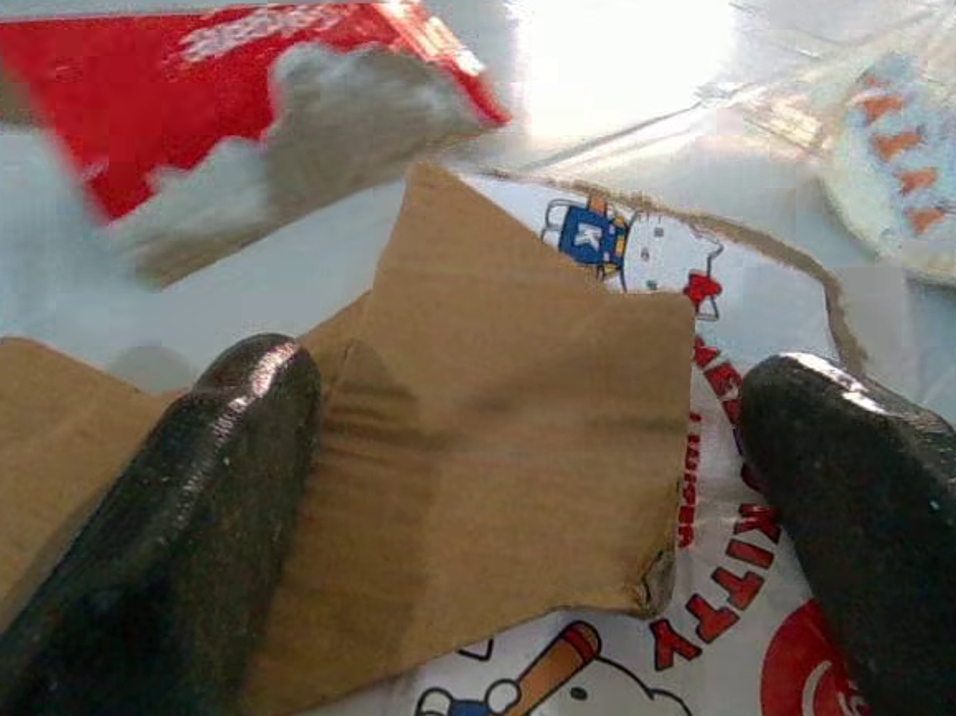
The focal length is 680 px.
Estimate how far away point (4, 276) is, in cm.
14.8
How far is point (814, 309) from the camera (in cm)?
12.5
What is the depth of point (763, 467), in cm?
9.4
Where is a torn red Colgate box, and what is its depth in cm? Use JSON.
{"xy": [212, 126], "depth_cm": 15.5}
